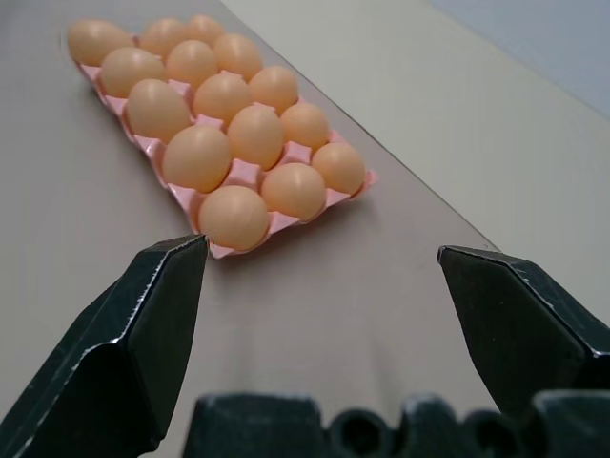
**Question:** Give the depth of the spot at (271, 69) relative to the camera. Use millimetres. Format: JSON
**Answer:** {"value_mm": 306}

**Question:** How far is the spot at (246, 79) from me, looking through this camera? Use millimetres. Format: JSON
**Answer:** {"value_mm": 314}

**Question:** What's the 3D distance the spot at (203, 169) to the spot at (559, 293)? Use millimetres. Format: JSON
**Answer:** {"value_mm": 200}

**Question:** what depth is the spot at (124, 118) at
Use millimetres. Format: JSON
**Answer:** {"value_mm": 252}

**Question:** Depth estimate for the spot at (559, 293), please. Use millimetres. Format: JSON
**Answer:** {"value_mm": 66}

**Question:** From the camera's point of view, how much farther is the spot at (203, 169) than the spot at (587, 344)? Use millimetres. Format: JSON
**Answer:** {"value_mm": 172}

